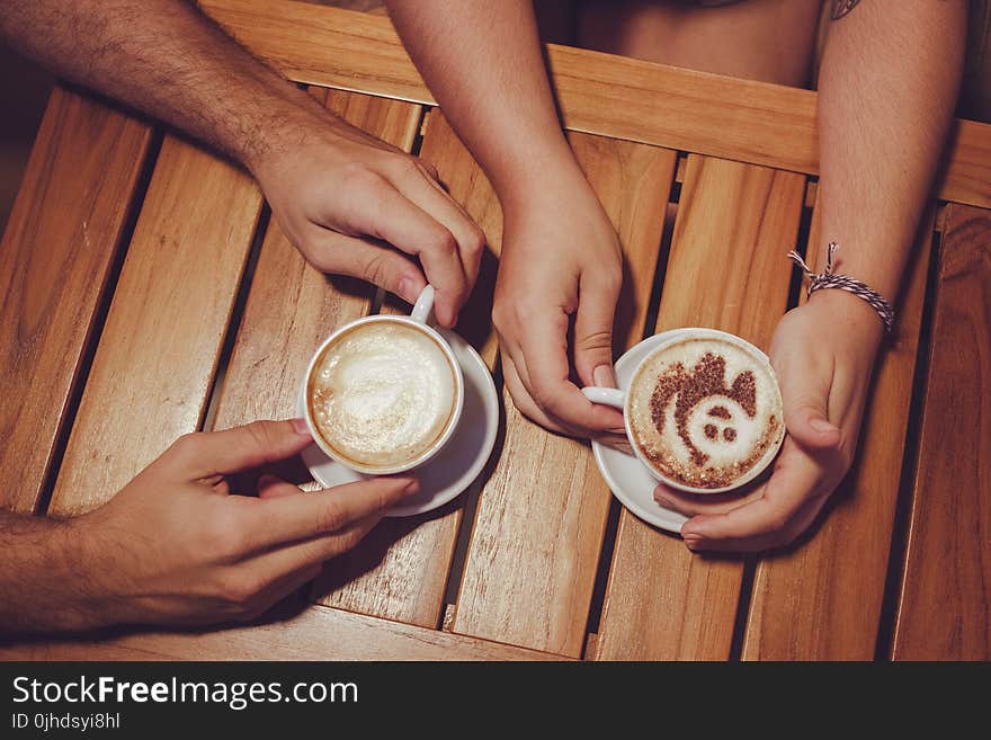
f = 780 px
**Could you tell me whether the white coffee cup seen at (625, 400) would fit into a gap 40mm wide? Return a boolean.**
false

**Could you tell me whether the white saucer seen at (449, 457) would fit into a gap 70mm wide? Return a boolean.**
false

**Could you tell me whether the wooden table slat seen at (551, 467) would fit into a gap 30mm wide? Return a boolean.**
false

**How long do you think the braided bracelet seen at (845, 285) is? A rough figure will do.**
78mm

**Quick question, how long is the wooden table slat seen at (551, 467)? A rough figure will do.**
324mm

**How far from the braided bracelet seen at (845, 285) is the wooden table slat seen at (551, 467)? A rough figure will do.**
219mm

